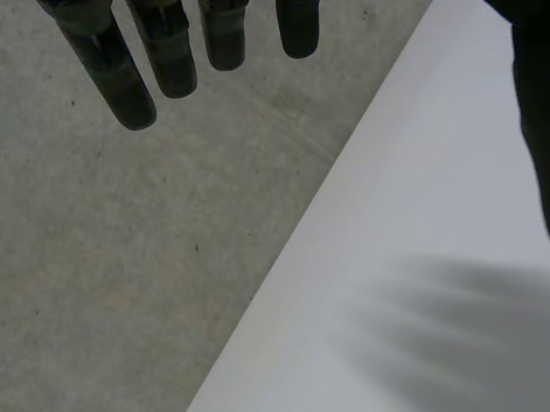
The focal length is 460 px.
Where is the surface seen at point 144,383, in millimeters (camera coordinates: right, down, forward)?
(-166, 227, 587)

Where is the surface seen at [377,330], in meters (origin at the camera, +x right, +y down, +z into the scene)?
(0.078, 0.096, 0.341)

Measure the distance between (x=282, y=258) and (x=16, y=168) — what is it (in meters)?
0.333

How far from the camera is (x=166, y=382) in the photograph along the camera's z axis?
59.4 centimetres

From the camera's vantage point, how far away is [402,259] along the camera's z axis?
36.4 cm

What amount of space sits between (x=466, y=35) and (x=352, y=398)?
40.8 centimetres

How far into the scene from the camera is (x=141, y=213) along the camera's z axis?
0.592 meters

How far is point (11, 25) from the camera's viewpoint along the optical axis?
0.561 metres

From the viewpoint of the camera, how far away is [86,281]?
1.880 ft

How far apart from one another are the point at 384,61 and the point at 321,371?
49.1 centimetres

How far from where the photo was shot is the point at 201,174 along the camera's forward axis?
2.010 feet

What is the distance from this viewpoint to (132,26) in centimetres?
59.3

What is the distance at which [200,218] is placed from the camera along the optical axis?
24.04 inches

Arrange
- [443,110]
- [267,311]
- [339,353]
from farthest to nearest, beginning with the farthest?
[267,311] → [443,110] → [339,353]

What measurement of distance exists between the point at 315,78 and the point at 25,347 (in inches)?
19.90

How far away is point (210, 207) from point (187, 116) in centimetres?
12.1

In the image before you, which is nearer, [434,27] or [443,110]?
[443,110]

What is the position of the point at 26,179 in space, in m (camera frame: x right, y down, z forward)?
(-0.289, -0.031, 0.559)

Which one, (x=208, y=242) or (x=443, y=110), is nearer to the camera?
(x=443, y=110)

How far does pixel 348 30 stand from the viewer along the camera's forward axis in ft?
2.209

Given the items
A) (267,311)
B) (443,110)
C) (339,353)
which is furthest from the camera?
(267,311)

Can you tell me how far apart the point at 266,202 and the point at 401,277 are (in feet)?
1.013
